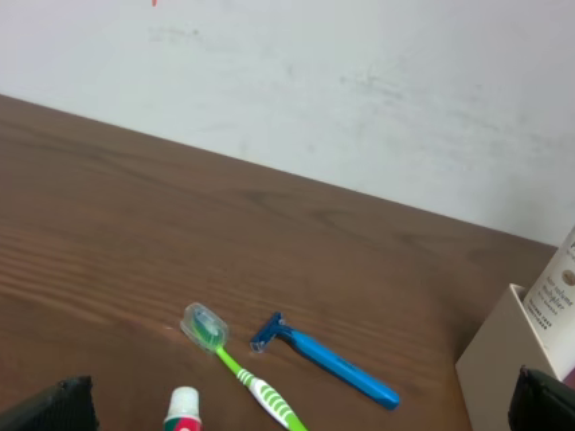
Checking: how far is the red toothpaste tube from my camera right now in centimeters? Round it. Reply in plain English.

It's roughly 24 cm from the lens.

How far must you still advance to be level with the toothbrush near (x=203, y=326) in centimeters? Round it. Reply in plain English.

About 18 cm, forward only.

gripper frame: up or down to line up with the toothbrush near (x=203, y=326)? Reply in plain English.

In the gripper's own frame, the vertical direction toward the toothbrush near (x=203, y=326) is down.

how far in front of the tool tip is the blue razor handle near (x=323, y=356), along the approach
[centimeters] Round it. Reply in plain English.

Something like 18 cm.

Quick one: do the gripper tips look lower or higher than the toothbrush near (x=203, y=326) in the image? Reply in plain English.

The gripper tips are lower in the image.

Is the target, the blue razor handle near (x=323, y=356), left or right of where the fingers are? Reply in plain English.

Confirmed: right.

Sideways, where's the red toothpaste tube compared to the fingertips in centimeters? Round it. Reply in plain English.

From here, 6 cm left.

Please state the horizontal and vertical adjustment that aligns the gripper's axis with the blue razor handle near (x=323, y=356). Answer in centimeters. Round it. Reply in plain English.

Move the gripper 2 cm right and 15 cm down.

